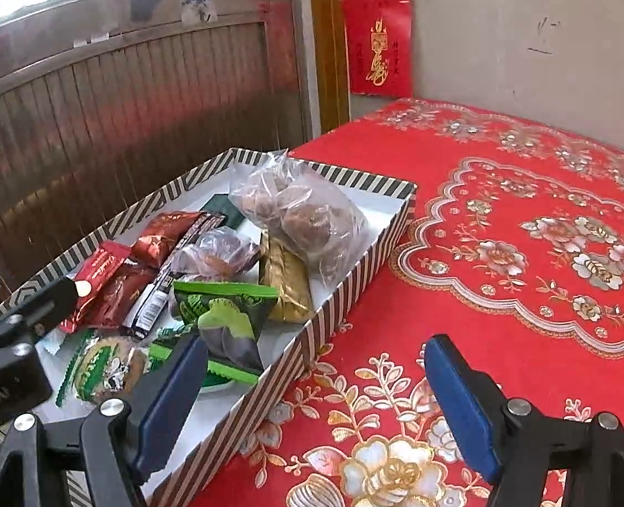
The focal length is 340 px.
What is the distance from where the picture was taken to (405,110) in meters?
0.603

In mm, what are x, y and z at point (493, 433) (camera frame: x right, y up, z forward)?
(41, -42, 62)

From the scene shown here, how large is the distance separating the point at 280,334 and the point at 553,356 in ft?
0.601

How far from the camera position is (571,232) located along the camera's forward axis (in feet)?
0.893

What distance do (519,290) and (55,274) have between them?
383 mm

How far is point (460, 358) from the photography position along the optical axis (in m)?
0.093

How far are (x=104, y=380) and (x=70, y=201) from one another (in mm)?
372

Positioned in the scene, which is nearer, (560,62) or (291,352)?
(291,352)

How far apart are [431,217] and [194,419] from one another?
0.262 metres

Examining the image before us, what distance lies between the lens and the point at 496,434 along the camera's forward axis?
0.062 metres

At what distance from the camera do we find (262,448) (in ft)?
0.511

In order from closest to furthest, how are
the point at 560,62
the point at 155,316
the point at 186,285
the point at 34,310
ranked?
the point at 34,310
the point at 186,285
the point at 155,316
the point at 560,62

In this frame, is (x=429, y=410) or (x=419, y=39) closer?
(x=429, y=410)

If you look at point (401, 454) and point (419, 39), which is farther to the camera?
point (419, 39)

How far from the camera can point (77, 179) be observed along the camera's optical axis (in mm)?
405

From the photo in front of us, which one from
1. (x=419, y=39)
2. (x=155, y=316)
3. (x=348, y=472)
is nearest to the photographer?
(x=348, y=472)

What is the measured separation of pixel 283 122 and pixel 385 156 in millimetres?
386

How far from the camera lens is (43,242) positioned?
38.4 cm

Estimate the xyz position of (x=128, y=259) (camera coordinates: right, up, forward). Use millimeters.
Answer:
(-160, -6, 269)

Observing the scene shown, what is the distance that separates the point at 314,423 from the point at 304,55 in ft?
2.487

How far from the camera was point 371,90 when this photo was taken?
0.756 metres

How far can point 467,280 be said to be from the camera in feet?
0.781

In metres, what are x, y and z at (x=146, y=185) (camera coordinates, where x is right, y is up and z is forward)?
(-0.276, 0.112, 0.512)
